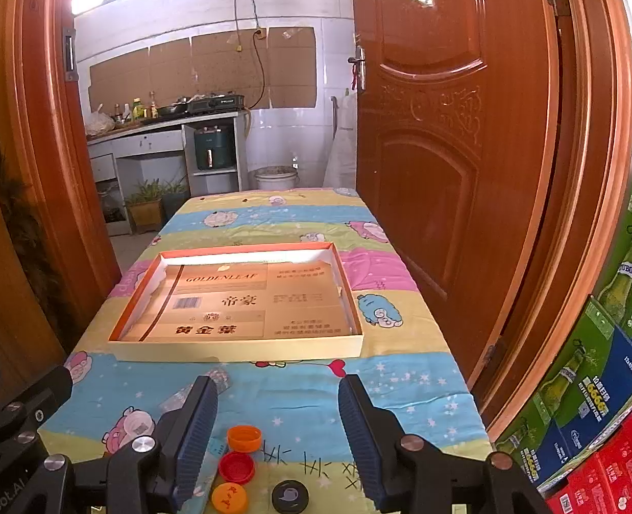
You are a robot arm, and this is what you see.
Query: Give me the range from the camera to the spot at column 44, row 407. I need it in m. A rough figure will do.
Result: It's 0.08 m away.
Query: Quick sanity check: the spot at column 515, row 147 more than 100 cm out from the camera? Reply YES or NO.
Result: NO.
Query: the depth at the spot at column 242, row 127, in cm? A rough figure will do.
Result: The camera is 183 cm from the spot at column 242, row 127.
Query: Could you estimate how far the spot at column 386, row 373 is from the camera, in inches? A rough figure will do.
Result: 13 in or so.
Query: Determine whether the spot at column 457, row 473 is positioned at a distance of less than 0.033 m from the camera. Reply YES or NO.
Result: NO.
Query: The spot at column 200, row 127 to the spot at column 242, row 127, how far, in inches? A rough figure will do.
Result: Somewhere around 11 in.
